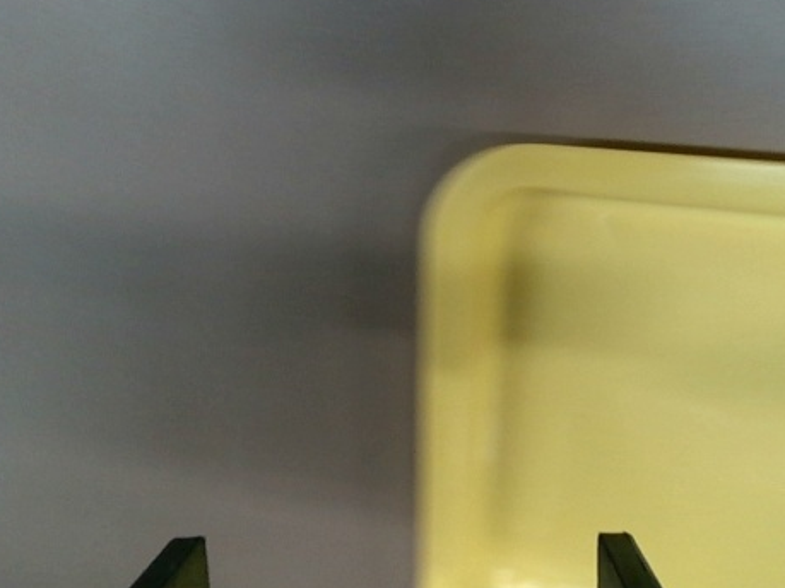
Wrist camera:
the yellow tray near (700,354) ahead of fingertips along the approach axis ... 3.9 in
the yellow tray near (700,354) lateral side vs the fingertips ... Right
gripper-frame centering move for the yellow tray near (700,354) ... Right 4.4 in, then up 1.1 in
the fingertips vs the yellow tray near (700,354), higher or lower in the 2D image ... Lower
